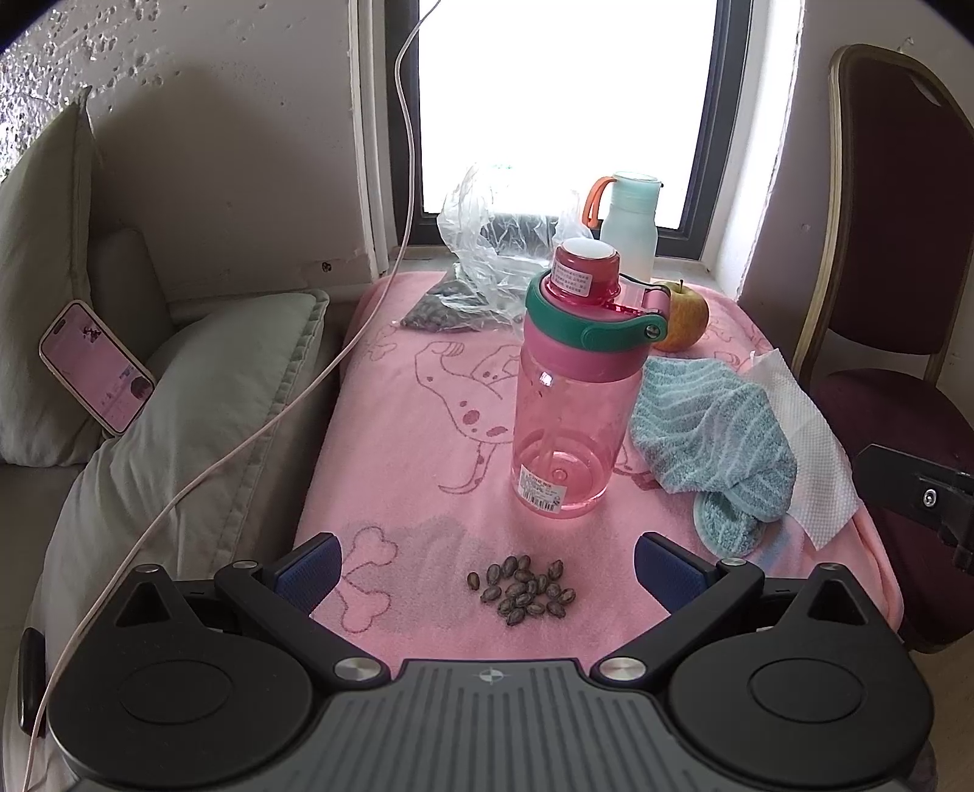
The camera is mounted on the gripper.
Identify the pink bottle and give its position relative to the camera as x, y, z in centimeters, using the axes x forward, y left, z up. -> (19.9, -4.6, 4.7)
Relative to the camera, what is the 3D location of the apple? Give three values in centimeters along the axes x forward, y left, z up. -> (42.2, -19.9, 12.3)
